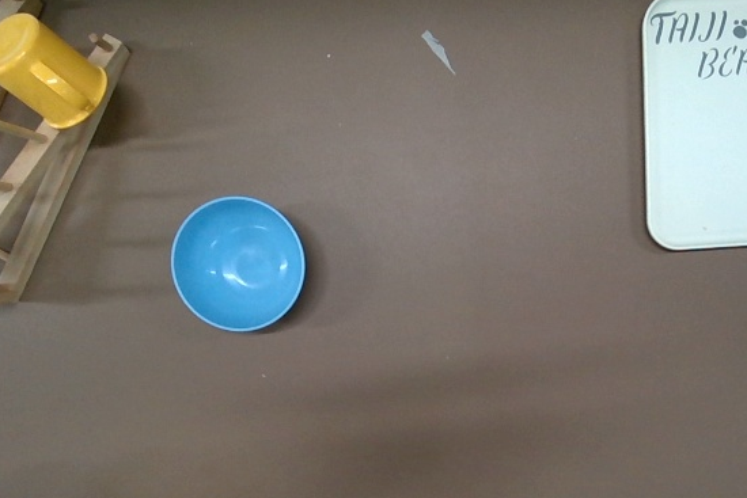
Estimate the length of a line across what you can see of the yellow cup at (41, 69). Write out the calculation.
True size ≈ 6.3 cm
Edge pixels: (20, 98), (63, 42)
Size in pixels = √((63 − 20)² + (98 − 42)²) = 71 px
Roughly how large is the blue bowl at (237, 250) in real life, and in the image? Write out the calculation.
True size ≈ 13.5 cm
Edge pixels: (238, 197), (238, 330)
Size in pixels = 330 − 197 = 133 px
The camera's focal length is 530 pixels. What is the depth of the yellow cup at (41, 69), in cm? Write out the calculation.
Depth = focal length × true size / size in pixels = 530 × 6.3 / 71 = 47.0 cm
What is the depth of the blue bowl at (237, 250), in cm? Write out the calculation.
Depth = focal length × true size / size in pixels = 530 × 13.5 / 133 = 53.8 cm
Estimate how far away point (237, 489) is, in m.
0.598
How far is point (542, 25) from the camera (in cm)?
54.7
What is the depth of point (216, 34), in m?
0.550
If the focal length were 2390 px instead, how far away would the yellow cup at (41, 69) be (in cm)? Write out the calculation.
Depth = focal length × true size / size in pixels = 2390 × 6.3 / 71 = 212.1 cm
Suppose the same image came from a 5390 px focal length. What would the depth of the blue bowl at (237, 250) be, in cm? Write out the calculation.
Depth = focal length × true size / size in pixels = 5390 × 13.5 / 133 = 547.1 cm
